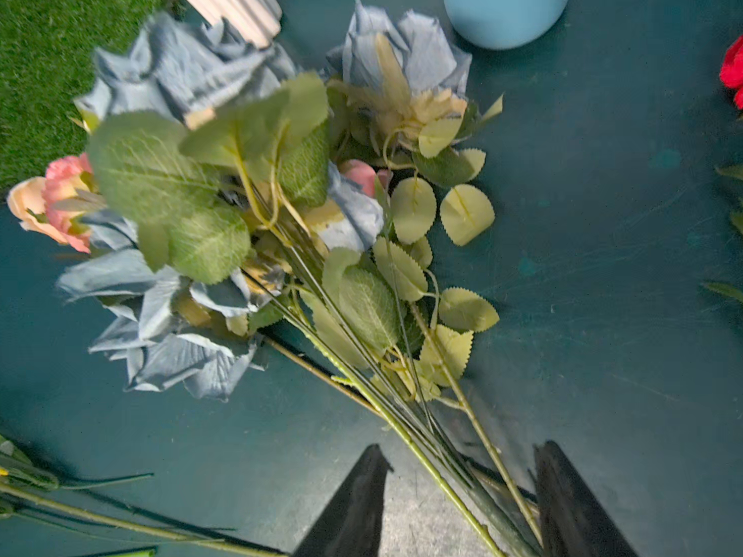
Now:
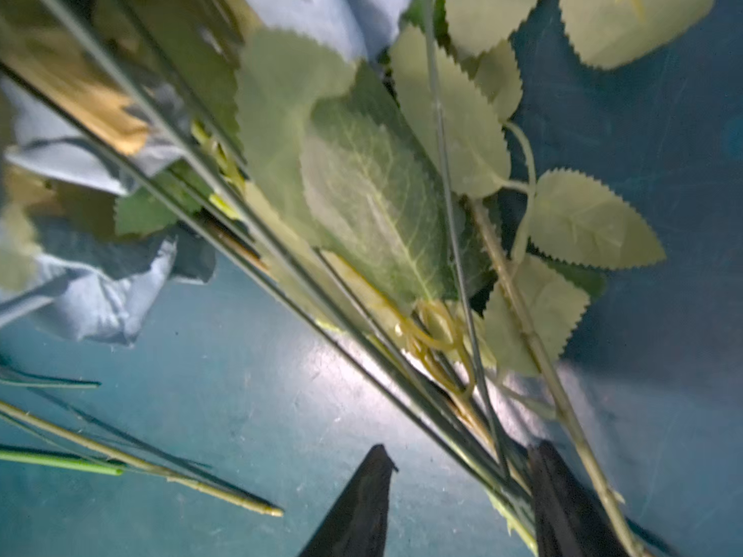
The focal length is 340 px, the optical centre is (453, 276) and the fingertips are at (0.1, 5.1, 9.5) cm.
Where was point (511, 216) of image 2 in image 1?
[429, 309]
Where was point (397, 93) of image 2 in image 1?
[376, 262]
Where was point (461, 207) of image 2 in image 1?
[405, 306]
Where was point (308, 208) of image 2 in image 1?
[336, 311]
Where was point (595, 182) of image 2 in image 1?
[470, 292]
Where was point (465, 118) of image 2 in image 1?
[405, 268]
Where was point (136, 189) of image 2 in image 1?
[259, 309]
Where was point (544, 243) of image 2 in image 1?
[447, 321]
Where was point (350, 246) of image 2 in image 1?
[356, 322]
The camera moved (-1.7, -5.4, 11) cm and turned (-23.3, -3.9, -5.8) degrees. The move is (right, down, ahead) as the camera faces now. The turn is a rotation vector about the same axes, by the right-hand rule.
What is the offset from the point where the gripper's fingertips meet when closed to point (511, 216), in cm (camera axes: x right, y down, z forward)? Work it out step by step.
In image 1: (429, 309)
Lens distortion: small
With the camera's turn undone = (429, 309) rotated by (23.3, 3.9, 5.8) degrees = (456, 166)
Shift in x = 456 - 511 = -55 px
Pixels from centre = 456 - 453 = 3 px
Depth = (focal length × move right - pixels from centre × move ahead) / shift = (340 × (-1.7) - 3 × 11) / (-55) = (-578 - 33) / (-55) = -611 / (-55) = 11.1 cm
Right of the camera ≈ 1.9 cm
Down from the camera ≈ -1.8 cm
Offset = (right, down, depth) - fingertips = (1.9, -1.8, 11.1) - (0.1, 5.1, 9.5) = (1.8, -6.9, 1.6) cm
Between the fingers? no
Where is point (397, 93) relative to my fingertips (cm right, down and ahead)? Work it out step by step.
In image 1: (376, 262)
Lens distortion: small, but non-square pixels can throw off triangulation
Depth ≈ 8.8 cm
Right of the camera ≈ -1.5 cm
Down from the camera ≈ -4.4 cm
Offset = (right, down, depth) - fingertips = (-1.5, -4.4, 8.8) - (0.1, 5.1, 9.5) = (-1.6, -9.5, -0.7) cm
Between the fingers? no
